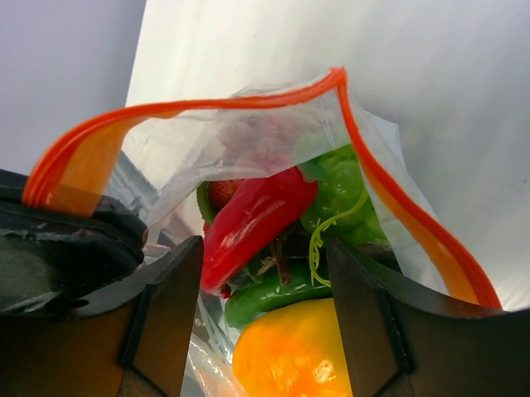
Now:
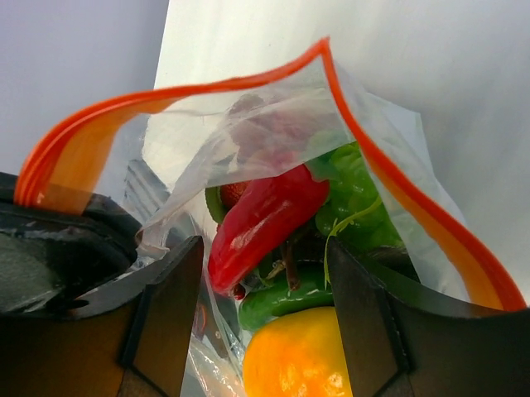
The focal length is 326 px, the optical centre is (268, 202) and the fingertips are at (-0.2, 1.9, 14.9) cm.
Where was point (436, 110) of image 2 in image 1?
[414, 121]
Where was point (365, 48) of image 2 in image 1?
[349, 55]
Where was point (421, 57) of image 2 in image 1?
[402, 68]
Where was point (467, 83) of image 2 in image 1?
[446, 97]
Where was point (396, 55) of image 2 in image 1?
[378, 65]
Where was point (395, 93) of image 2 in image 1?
[375, 102]
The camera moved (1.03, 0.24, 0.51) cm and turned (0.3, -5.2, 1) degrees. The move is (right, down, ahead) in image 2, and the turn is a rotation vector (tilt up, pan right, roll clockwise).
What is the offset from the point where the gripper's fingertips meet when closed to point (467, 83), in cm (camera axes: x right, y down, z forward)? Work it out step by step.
Same point in image 1: (446, 97)
Lens distortion: small, but the parallax is too slight for a reliable depth
Depth ≈ 19.2 cm
Right of the camera ≈ 11.9 cm
Down from the camera ≈ -7.1 cm
Offset = (right, down, depth) - fingertips = (11.9, -7.1, 19.2) - (-0.2, 1.9, 14.9) = (12.1, -9.0, 4.3) cm
Between the fingers? no
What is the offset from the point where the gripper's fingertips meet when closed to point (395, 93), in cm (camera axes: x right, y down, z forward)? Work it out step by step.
Same point in image 1: (375, 102)
Lens distortion: small, but the parallax is too slight for a reliable depth
Depth ≈ 22.5 cm
Right of the camera ≈ 8.9 cm
Down from the camera ≈ -7.6 cm
Offset = (right, down, depth) - fingertips = (8.9, -7.6, 22.5) - (-0.2, 1.9, 14.9) = (9.1, -9.5, 7.6) cm
Between the fingers? no
